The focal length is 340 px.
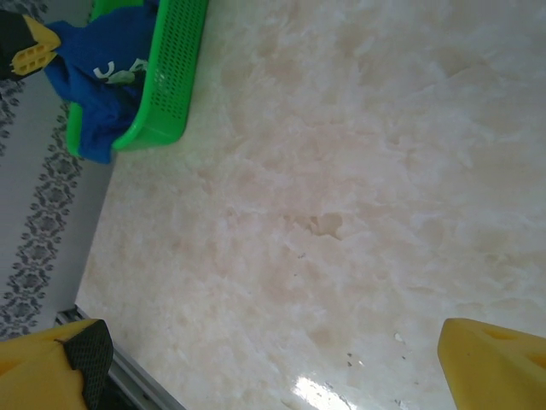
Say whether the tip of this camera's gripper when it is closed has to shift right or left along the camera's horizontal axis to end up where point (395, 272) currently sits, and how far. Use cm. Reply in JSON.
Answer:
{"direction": "right", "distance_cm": 11.1}

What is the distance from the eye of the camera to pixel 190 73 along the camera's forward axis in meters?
0.547

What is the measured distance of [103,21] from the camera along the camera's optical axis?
463 millimetres

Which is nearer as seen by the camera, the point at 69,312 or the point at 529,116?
the point at 529,116

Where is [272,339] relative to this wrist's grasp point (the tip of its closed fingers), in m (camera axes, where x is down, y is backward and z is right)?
(0.110, -0.280, -0.001)

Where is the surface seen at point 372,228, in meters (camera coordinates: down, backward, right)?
(0.019, -0.328, 0.097)

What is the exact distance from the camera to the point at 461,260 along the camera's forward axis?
276mm

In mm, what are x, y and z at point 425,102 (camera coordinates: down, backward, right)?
(-102, -320, 146)

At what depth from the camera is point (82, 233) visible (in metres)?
0.723

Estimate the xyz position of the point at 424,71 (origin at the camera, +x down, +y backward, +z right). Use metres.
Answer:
(-0.135, -0.327, 0.148)

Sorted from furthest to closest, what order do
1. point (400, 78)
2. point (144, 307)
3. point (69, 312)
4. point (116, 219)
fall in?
point (69, 312)
point (116, 219)
point (144, 307)
point (400, 78)

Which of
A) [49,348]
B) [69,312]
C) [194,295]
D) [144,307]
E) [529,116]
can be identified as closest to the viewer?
[49,348]

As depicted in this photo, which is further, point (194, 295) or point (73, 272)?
point (73, 272)

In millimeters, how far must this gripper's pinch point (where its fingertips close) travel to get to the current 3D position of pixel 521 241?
249

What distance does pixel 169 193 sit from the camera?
54.8 centimetres

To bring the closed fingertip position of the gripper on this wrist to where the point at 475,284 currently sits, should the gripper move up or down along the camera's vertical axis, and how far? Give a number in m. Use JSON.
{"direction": "down", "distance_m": 0.025}

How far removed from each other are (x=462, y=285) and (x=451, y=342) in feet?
0.706

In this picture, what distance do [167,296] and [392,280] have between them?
1.102 ft

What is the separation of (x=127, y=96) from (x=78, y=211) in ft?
1.089

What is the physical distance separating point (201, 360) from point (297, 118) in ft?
1.088

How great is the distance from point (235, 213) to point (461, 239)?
266mm

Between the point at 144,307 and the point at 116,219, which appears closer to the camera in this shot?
the point at 144,307

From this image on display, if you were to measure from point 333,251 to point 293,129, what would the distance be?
161 millimetres

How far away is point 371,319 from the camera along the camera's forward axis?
0.311 meters

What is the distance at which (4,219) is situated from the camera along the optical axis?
61.5 cm

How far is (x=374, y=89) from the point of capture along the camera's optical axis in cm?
35.6

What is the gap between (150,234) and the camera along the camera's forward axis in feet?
1.830
